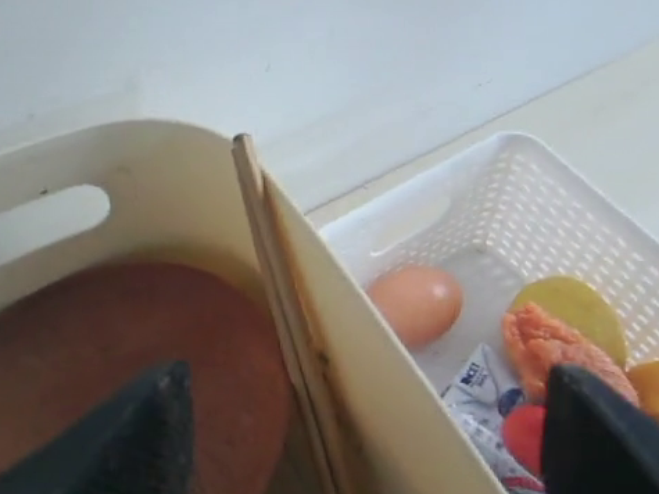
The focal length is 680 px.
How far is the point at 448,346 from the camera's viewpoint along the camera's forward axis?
1.198 feet

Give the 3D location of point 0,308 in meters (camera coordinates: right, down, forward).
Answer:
(-0.142, 0.027, 0.308)

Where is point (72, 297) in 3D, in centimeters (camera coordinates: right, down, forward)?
(-11.3, 2.2, 31.2)

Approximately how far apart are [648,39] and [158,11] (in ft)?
1.48

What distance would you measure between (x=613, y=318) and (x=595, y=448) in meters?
0.26

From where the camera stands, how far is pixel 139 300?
0.31 meters

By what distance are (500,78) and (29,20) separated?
312mm

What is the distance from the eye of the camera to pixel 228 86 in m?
0.32

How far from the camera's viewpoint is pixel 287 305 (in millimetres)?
272

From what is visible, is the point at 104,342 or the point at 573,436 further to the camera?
the point at 104,342

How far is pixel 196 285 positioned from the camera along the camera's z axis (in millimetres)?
311

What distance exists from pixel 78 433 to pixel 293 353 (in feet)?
0.62

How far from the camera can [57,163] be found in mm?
275

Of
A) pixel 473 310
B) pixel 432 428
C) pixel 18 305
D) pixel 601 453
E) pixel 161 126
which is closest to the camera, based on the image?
pixel 601 453

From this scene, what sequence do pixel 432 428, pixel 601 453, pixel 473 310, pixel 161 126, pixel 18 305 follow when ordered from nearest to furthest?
1. pixel 601 453
2. pixel 432 428
3. pixel 161 126
4. pixel 18 305
5. pixel 473 310

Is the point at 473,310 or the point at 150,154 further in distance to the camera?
the point at 473,310

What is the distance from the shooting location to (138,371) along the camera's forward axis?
288 millimetres

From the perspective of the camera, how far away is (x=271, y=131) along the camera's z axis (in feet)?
1.19

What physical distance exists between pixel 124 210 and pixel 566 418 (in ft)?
0.79

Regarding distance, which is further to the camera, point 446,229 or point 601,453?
point 446,229

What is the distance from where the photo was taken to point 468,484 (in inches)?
8.12

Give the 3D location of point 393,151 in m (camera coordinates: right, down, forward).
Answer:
(0.043, -0.063, 0.452)

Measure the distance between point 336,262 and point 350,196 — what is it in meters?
0.22
